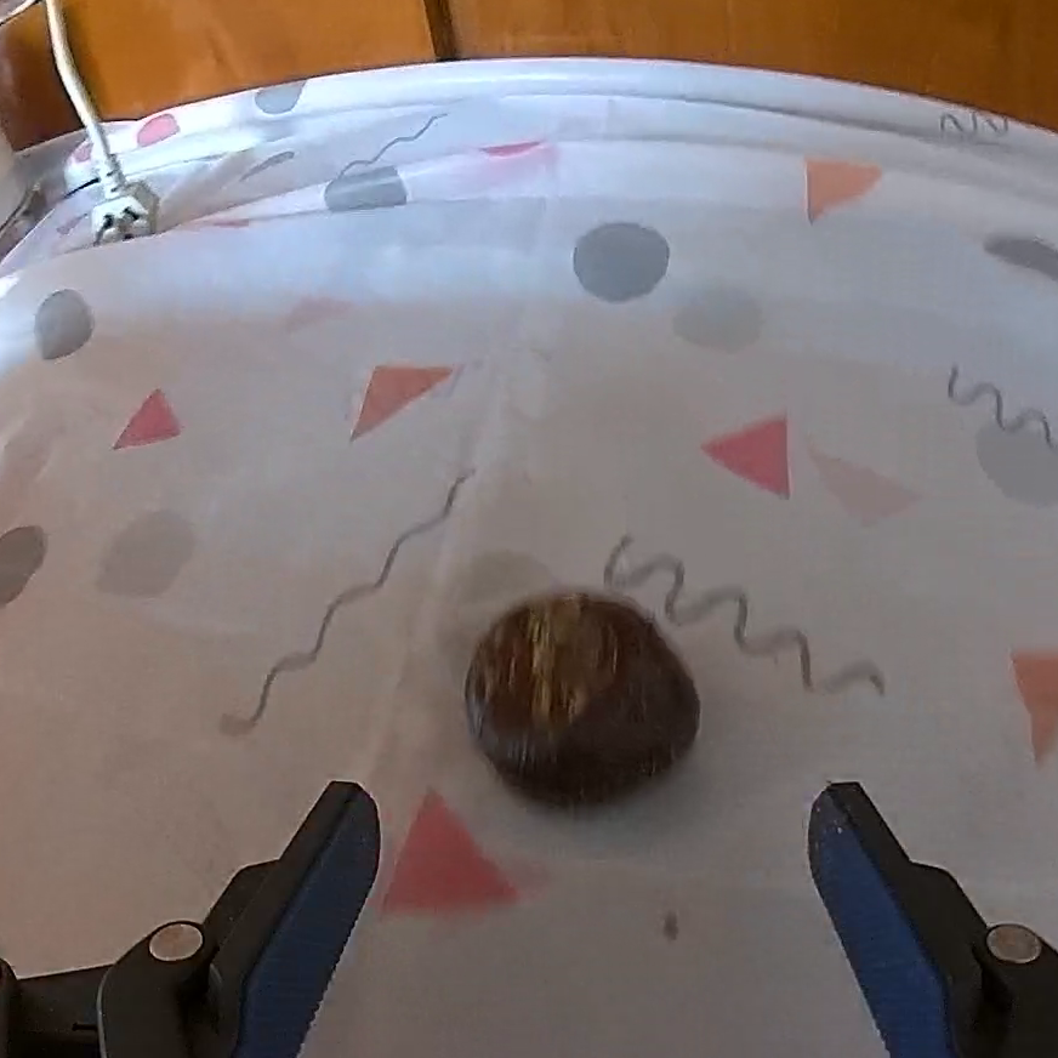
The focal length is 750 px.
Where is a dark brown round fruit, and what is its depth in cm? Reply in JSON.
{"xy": [581, 700], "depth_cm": 13.0}
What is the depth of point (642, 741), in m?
0.129
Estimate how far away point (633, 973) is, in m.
0.122
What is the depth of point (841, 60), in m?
0.263
